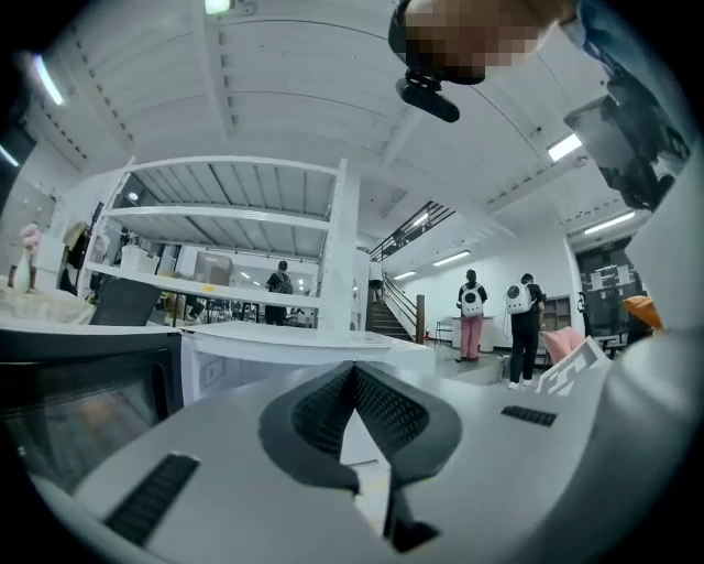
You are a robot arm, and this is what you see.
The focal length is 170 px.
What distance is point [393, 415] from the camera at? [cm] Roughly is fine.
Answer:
7 cm
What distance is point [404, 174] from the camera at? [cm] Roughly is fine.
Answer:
176 cm
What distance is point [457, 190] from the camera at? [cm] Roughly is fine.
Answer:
204 cm
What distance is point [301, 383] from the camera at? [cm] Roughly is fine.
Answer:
8 cm
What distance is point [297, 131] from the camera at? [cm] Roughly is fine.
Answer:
144 cm
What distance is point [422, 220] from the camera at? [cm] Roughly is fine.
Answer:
415 cm
